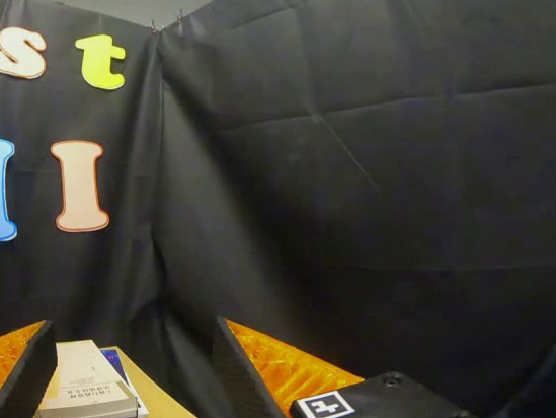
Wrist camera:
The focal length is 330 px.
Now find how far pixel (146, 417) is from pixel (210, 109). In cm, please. 96.9
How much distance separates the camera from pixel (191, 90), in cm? 100.3
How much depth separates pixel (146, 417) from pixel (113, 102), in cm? 44.7
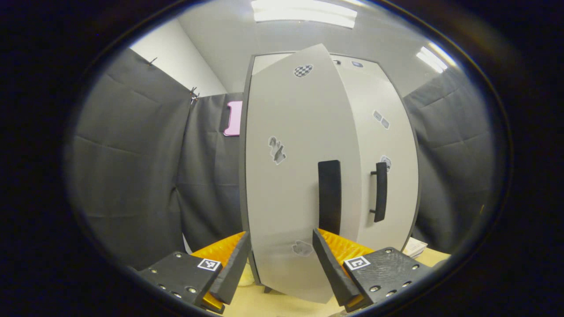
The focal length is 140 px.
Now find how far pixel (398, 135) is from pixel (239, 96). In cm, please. 122.0
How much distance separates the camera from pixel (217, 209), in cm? 83.4
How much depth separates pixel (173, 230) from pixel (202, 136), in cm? 31.4
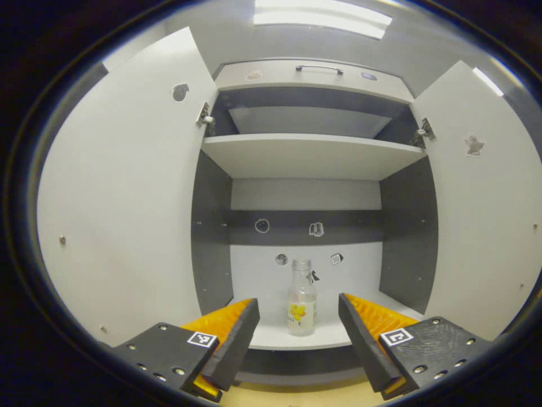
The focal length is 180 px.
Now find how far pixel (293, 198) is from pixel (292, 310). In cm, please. 37.8
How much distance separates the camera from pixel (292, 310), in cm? 29.4
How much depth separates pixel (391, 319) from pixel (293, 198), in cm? 49.5
